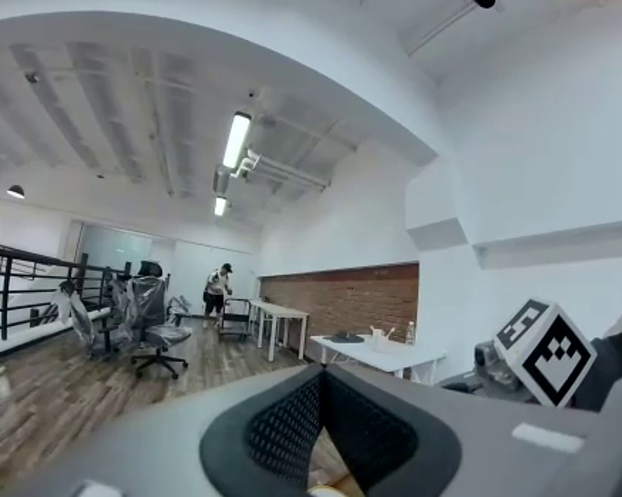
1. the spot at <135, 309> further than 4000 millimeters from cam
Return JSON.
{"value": false}
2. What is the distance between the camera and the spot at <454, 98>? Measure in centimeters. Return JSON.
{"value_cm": 142.5}
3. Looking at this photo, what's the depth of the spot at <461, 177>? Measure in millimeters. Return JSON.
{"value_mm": 1325}
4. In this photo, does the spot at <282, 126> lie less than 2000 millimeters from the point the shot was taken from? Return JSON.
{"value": false}
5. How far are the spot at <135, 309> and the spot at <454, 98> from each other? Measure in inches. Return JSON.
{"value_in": 144.5}
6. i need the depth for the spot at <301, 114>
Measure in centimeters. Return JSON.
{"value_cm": 256.7}
